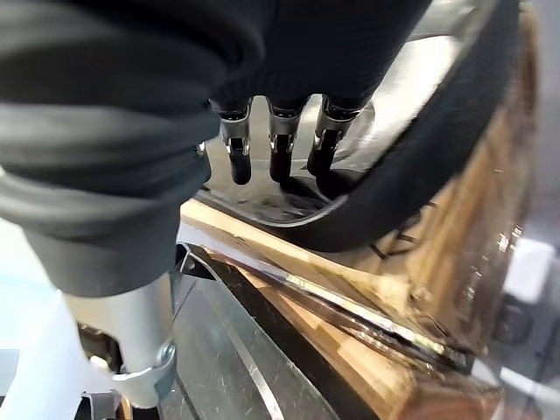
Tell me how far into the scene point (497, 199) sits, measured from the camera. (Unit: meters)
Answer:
Approximately 0.174m.
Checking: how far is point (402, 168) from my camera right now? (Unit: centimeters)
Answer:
10.4cm.
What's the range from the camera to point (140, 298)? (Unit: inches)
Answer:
It's about 2.7in away.
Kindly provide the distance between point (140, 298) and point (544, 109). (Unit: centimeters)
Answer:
28.3cm or so.
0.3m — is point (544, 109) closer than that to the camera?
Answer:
Yes.
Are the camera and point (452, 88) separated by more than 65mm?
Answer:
Yes.
